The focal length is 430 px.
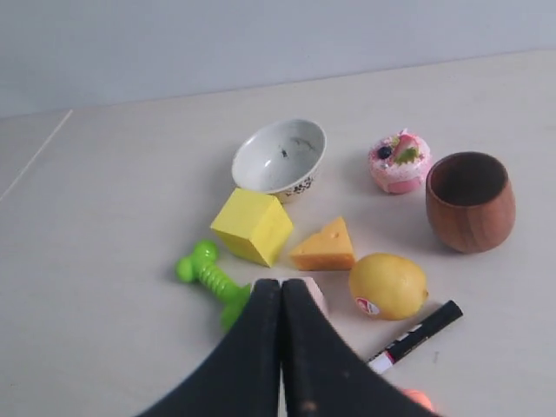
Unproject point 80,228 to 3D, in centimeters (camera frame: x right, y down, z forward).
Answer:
(-31.1, 5.9, 68.4)

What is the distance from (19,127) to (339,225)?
0.908 metres

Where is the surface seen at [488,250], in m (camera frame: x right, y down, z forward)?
(0.202, 0.056, 0.411)

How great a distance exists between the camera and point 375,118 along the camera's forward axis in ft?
1.939

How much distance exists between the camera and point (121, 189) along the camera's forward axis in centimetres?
71.0

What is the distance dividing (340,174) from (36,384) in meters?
0.448

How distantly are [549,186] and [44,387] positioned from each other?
1.965ft

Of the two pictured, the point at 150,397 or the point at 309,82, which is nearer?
the point at 150,397

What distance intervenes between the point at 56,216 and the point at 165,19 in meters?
0.377

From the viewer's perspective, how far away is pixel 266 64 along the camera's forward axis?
0.713 meters

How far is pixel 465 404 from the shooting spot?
1.117 feet

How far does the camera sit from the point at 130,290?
55.8cm

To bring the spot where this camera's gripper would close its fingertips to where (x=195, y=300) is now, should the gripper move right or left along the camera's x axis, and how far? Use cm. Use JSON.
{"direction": "left", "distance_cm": 9.8}

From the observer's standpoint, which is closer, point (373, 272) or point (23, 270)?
point (373, 272)

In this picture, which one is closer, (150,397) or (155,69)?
(150,397)

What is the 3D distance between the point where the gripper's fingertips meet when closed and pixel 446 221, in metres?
0.300

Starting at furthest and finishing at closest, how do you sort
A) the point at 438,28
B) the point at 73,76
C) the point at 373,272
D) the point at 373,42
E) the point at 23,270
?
the point at 73,76 > the point at 23,270 > the point at 373,42 > the point at 438,28 > the point at 373,272

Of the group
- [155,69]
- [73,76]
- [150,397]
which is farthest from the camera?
[73,76]

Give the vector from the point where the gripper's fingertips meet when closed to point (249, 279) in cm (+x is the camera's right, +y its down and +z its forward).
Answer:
(-3.3, 6.8, 37.6)

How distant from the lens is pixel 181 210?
0.620m

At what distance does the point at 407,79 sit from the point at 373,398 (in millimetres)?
609

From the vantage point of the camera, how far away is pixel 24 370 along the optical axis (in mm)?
538

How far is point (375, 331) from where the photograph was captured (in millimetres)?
403

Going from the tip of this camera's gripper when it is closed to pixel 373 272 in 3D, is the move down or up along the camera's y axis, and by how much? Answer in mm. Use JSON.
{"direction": "down", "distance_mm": 37}

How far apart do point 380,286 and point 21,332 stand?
497mm

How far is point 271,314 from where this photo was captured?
0.095 m

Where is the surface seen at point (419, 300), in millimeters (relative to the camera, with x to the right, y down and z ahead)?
(123, 93, 370)
